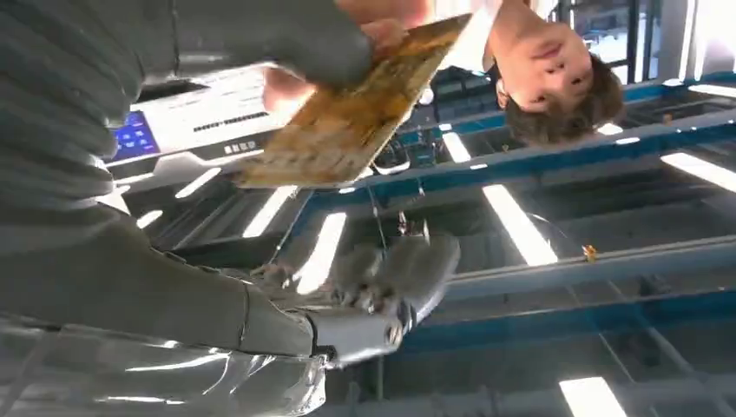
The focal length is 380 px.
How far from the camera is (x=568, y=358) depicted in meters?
2.03

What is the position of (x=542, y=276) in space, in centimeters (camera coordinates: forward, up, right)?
(237.8, -41.6, 110.1)

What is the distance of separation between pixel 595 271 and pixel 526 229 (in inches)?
26.49

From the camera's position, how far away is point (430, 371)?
7.424 ft

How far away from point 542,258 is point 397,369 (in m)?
1.19

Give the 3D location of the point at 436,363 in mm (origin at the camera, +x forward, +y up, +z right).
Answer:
(2296, -934, 413)

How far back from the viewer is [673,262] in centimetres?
207.0

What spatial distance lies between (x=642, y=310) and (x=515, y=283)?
685 millimetres

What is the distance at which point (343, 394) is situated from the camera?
91.13 inches

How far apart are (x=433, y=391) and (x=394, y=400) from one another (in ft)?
0.77

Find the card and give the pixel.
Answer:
[347,122]

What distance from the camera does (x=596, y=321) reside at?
204.1 cm

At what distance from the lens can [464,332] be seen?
88.09 inches

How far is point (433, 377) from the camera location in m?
2.23

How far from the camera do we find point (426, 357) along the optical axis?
2.35 metres
